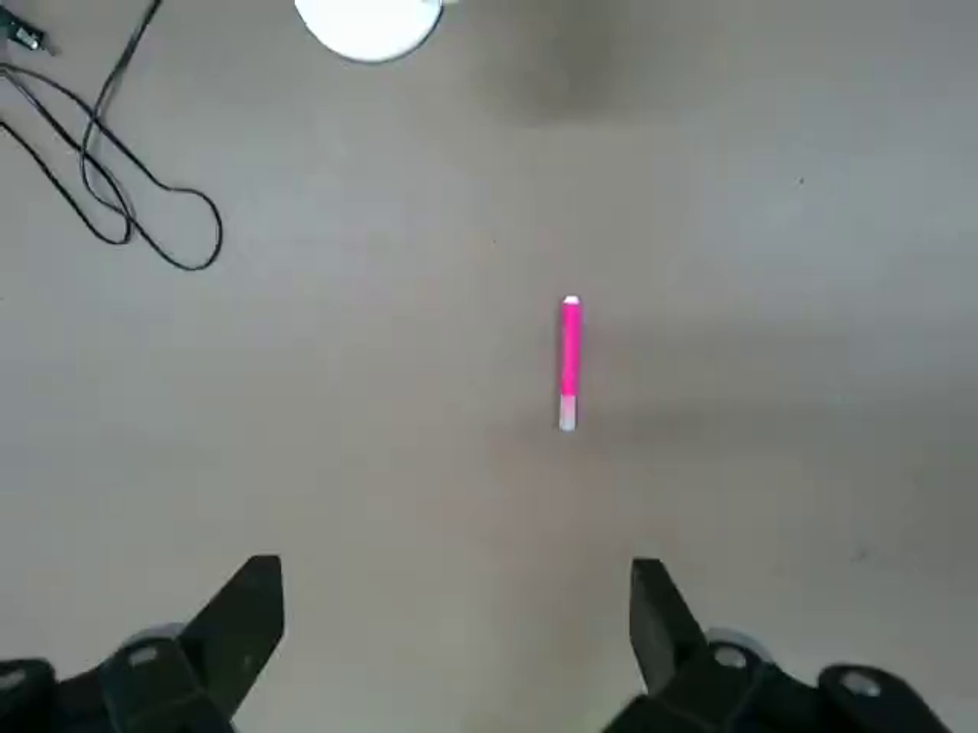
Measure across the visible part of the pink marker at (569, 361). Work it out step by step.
True span: about 13.5 cm
Endpoints: (567, 431), (572, 295)
Apparent span = sqrt((572 - 567)^2 + (431 - 295)^2) = 136 px
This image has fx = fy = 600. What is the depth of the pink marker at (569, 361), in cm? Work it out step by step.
Depth = focal length * true span / apparent span = 600 * 13.5 / 136 = 59.6 cm
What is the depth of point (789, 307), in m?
0.584
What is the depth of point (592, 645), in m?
0.646
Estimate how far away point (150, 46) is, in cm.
54.4
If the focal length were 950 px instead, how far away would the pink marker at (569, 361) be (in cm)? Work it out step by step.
Depth = focal length * true span / apparent span = 950 * 13.5 / 136 = 94.3 cm
